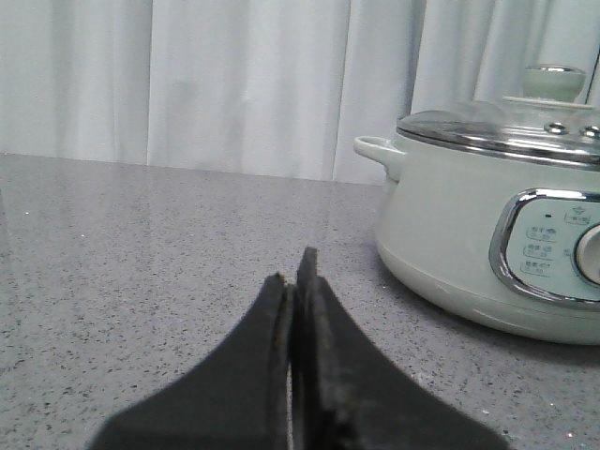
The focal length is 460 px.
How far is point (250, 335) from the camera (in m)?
0.087
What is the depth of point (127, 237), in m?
0.465
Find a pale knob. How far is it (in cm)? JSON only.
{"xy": [553, 82], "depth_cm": 36.5}
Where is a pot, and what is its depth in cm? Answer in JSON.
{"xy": [498, 225], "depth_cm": 30.3}
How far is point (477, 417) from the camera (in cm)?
25.3
